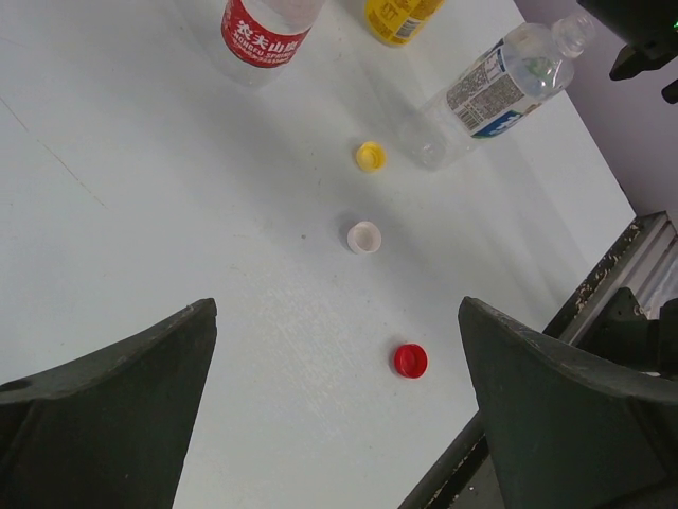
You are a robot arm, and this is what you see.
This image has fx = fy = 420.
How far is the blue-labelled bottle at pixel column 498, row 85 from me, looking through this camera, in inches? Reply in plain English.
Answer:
From where the picture was taken, the blue-labelled bottle at pixel column 498, row 85 is about 13.6 in away.
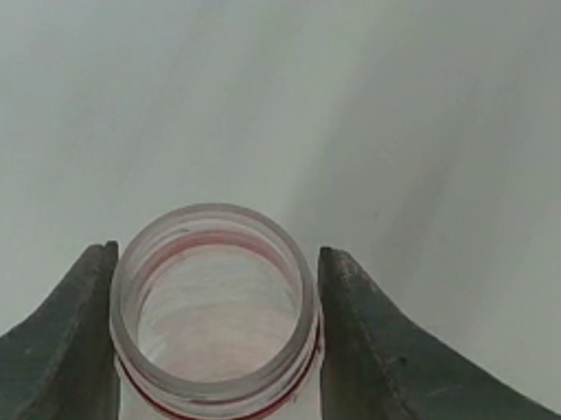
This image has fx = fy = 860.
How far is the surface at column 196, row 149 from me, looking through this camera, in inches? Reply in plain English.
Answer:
From where the picture was taken, the surface at column 196, row 149 is about 20.1 in away.
